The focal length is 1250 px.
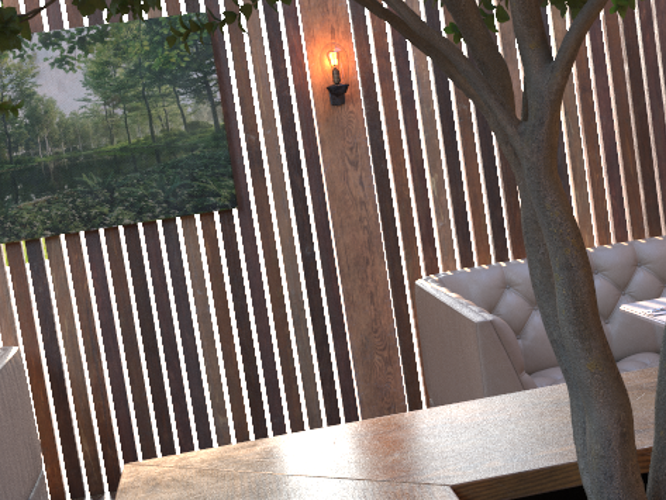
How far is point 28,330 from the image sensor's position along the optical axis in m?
6.39

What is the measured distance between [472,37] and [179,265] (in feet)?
14.6

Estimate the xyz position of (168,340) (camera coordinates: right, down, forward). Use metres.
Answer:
(-0.84, 0.46, 6.46)

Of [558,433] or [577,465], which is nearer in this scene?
[577,465]

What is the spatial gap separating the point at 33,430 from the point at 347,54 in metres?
2.38

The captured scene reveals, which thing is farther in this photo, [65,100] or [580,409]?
[65,100]

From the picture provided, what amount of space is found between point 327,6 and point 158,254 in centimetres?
153

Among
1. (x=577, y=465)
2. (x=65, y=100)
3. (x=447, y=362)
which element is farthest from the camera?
(x=65, y=100)

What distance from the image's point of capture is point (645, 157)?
663cm

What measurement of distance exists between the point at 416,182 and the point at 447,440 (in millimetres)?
3999

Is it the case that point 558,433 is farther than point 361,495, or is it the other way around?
point 558,433

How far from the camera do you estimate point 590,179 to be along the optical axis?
6616 mm

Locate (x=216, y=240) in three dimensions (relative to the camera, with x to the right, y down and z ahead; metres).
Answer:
(-0.59, -0.05, 6.44)

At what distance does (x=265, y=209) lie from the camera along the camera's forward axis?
645 cm

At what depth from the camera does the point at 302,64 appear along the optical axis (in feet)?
21.0

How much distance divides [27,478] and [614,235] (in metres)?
3.23

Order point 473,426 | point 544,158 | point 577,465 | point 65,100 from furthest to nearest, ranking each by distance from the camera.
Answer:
point 65,100 > point 473,426 > point 577,465 > point 544,158

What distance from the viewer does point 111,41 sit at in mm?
6246

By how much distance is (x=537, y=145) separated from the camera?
73.0 inches

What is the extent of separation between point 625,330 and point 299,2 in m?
2.38

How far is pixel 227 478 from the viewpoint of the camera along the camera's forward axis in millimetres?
2582

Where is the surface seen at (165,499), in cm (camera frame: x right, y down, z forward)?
(-33, 49, 250)

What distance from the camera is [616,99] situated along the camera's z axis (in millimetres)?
6591
